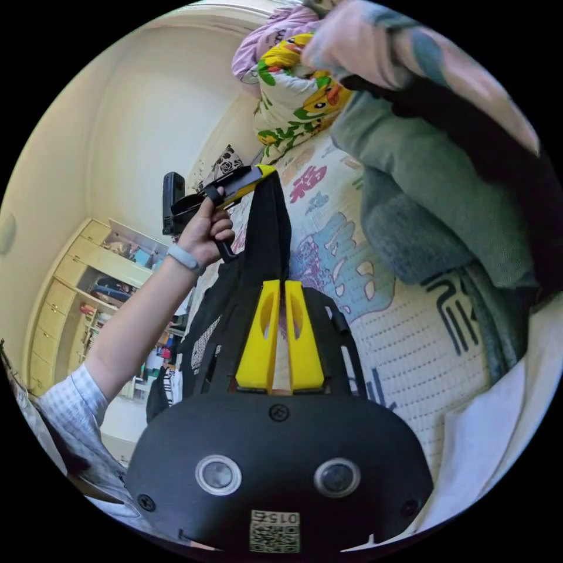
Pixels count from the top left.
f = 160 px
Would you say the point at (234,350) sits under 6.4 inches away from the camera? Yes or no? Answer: Yes.
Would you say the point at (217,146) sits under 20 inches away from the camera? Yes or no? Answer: No.
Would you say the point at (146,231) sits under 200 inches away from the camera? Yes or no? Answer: Yes.
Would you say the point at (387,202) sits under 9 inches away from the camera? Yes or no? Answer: Yes.
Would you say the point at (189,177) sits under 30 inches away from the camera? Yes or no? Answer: No.
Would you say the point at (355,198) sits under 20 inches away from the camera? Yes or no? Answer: Yes.
